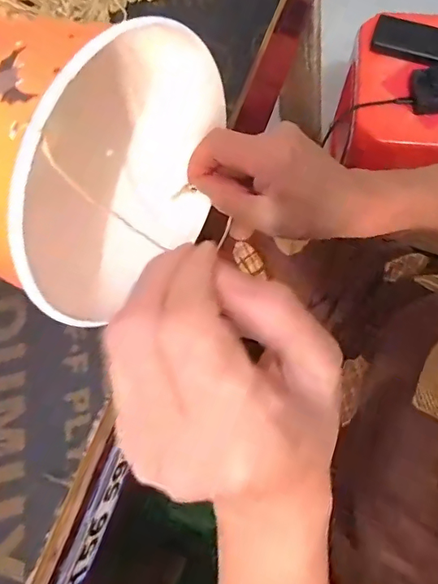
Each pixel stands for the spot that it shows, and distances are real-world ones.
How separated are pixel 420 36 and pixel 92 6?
1.907ft

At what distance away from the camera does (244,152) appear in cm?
27.7

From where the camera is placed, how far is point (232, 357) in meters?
0.163

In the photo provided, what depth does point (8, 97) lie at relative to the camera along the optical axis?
19.1 centimetres

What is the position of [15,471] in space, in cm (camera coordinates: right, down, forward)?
(-10.5, 8.8, 32.4)

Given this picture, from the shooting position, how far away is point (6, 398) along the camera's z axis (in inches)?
13.15

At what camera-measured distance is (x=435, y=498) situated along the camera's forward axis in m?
0.252

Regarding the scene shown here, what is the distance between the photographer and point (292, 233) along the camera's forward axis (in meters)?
0.291

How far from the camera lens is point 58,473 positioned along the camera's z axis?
0.321 meters

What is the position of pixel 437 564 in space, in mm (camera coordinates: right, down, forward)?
(104, 117, 233)

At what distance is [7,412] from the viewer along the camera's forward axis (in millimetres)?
332

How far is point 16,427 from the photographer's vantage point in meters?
0.329

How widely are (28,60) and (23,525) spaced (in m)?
0.250

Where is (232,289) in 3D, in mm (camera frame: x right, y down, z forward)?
(8, -5, 174)
